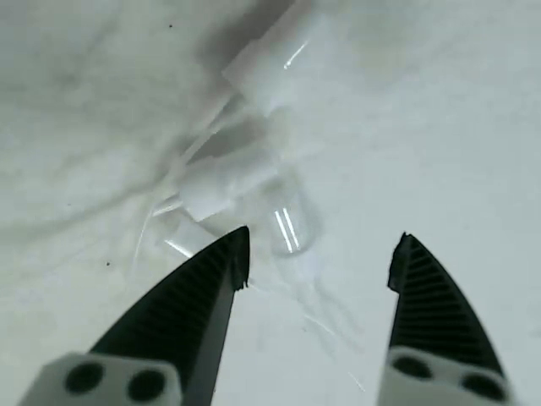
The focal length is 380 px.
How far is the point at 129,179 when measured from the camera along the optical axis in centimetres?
16.8

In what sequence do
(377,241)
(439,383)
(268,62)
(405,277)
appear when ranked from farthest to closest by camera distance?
(377,241) → (268,62) → (405,277) → (439,383)

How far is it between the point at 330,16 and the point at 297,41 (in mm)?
16

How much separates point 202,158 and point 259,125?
1.16 inches

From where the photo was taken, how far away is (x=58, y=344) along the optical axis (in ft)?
0.663

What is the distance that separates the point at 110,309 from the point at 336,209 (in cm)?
12.7

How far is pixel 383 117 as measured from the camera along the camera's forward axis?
0.580 ft

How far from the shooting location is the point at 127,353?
83mm

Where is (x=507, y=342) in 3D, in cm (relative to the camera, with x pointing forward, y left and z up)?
(27.8, -17.5, -10.4)

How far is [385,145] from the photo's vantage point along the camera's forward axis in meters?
0.184

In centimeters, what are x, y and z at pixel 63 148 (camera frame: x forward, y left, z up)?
(15.7, 8.2, 2.1)

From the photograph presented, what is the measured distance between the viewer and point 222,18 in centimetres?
14.6

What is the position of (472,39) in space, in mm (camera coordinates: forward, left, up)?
(169, -90, 70)

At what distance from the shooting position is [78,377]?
72mm

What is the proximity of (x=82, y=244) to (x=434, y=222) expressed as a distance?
0.598 ft

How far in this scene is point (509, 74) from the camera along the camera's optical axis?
7.09 inches

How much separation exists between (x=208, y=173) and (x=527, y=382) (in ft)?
1.043

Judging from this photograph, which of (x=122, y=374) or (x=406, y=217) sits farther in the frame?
(x=406, y=217)

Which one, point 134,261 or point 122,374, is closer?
point 122,374

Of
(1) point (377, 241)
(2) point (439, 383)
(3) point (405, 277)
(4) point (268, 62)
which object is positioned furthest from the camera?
(1) point (377, 241)

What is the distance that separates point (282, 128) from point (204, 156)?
0.037m

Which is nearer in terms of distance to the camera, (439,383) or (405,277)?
(439,383)

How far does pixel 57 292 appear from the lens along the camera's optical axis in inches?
7.37
